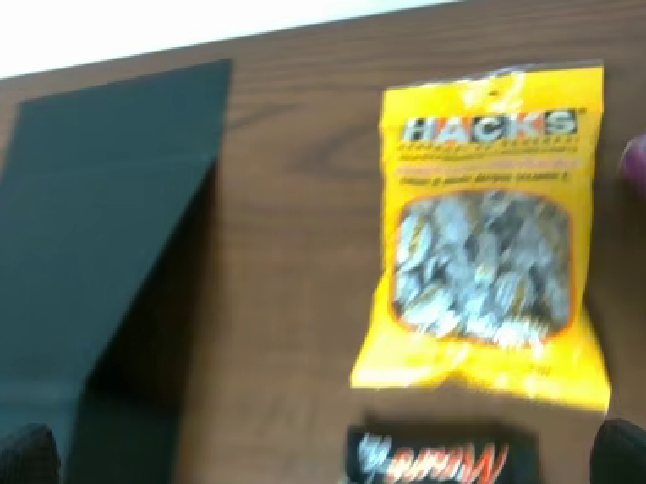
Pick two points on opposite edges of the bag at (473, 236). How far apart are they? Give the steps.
True size ≈ 9.5 cm
Endpoints: (383, 236), (589, 236)
Apparent size = 589 - 383 = 206 px
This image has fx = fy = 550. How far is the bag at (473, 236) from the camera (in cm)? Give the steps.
Depth = focal length × true size / apparent size = 550 × 9.5 / 206 = 25.4 cm
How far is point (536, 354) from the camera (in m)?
0.237
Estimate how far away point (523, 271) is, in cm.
24.4
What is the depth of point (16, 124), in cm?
44.8
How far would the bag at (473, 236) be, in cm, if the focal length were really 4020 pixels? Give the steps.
Depth = focal length × true size / apparent size = 4020 × 9.5 / 206 = 185.4 cm
